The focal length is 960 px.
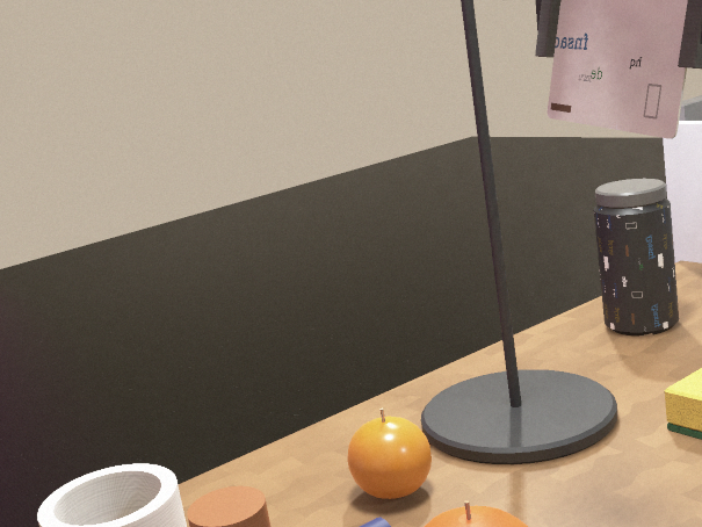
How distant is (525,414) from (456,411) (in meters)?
0.06

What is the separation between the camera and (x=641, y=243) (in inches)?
35.83

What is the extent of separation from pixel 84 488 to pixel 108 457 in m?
1.81

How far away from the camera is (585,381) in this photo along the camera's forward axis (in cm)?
82.2

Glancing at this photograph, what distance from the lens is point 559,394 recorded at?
0.81m

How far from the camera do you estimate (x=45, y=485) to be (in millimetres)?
2322

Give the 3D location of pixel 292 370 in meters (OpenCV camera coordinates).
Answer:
(-0.172, 0.318, 2.834)

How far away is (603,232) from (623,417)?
0.21 metres

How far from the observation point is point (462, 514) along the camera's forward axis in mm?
527

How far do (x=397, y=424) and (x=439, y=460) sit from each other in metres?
0.08

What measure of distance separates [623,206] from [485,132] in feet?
0.77

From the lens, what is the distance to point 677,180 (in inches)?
44.39

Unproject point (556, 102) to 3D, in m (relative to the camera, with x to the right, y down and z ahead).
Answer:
(0.093, -0.073, 0.437)

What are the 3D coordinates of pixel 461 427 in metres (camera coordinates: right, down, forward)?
(0.088, 0.131, 0.771)

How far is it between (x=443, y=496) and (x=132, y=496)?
0.754 ft

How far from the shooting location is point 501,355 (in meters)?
0.94

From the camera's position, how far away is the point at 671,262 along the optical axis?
0.93 meters

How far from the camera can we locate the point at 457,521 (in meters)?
0.52
